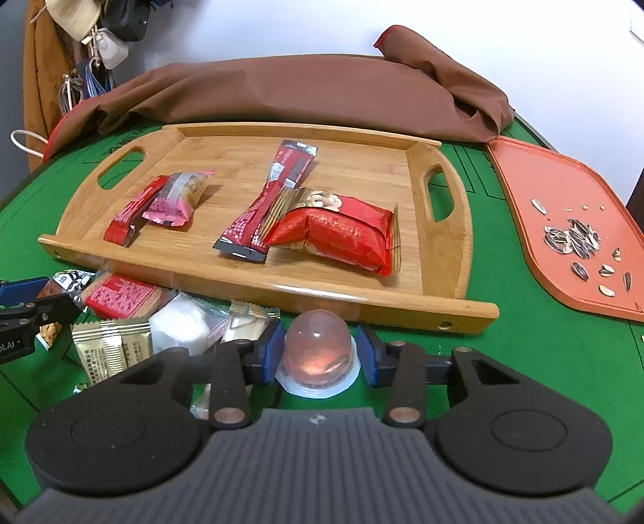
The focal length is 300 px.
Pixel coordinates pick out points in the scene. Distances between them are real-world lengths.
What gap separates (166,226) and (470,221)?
9.48 inches

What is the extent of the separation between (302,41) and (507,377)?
100.0 centimetres

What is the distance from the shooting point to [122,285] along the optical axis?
180 millimetres

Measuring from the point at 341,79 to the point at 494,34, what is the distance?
0.647 m

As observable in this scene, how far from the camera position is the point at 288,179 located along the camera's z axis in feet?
0.844

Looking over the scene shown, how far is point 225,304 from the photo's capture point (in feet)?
0.610

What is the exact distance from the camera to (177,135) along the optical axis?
35.8 centimetres

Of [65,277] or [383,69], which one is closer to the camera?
[65,277]

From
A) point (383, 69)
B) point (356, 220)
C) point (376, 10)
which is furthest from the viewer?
point (376, 10)

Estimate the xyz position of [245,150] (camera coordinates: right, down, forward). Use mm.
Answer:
(-86, -125, 328)

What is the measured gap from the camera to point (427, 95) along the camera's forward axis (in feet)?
1.361

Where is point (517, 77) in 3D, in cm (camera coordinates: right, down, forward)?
(62.6, -57.0, 66.7)

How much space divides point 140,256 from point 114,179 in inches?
8.91

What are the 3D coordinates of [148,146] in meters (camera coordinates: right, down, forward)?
(-0.214, -0.139, 0.314)

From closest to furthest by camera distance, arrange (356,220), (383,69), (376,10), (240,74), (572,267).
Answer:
(356,220), (572,267), (240,74), (383,69), (376,10)

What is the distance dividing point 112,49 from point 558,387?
104.6 cm

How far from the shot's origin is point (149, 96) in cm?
41.2

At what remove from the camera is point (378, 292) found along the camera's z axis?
162 mm

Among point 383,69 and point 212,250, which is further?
point 383,69

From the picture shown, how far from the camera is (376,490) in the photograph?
37mm

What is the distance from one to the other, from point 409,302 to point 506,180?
0.268 meters

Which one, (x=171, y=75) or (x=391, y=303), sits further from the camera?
(x=171, y=75)

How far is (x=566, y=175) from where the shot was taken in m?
0.350
